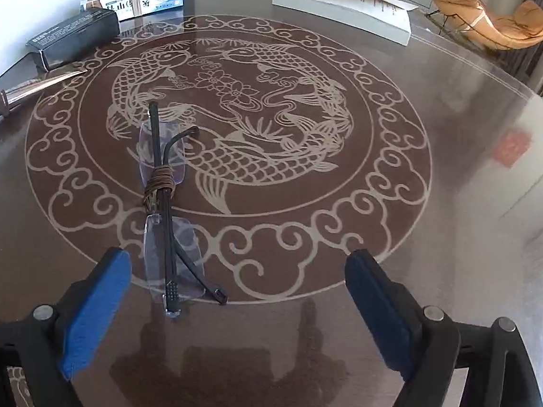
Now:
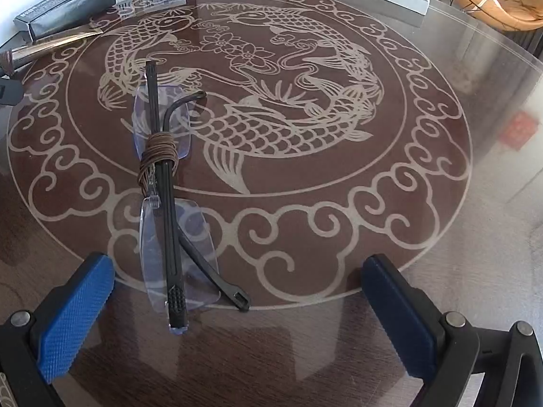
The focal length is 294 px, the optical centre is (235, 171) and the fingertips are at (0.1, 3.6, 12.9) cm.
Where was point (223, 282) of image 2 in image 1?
[208, 281]
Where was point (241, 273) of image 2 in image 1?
[222, 276]
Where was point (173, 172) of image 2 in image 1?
[171, 196]
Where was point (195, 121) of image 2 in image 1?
[189, 152]
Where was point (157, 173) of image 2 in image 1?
[158, 197]
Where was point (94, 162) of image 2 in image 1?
[105, 184]
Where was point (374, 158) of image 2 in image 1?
[337, 186]
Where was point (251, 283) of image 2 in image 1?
[229, 283]
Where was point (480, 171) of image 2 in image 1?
[437, 196]
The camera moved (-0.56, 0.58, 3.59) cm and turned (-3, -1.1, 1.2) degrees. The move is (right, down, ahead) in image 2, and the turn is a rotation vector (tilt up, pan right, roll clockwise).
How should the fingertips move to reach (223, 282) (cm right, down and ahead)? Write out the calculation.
Match in image 1: (208, 281)
Lens distortion: too large to triangulate
Estimated depth ≈ 11.2 cm
Right of the camera ≈ -0.5 cm
Down from the camera ≈ 4.4 cm
Offset = (right, down, depth) - fingertips = (-0.5, 4.4, 11.2) - (0.1, 3.6, 12.9) = (-0.6, 0.8, -1.7) cm
Between the fingers? yes
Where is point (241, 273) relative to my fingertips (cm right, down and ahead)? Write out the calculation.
Match in image 1: (222, 276)
Lens distortion: too large to triangulate
Estimated depth ≈ 11.5 cm
Right of the camera ≈ 0.2 cm
Down from the camera ≈ 4.2 cm
Offset = (right, down, depth) - fingertips = (0.2, 4.2, 11.5) - (0.1, 3.6, 12.9) = (0.1, 0.6, -1.4) cm
Between the fingers? yes
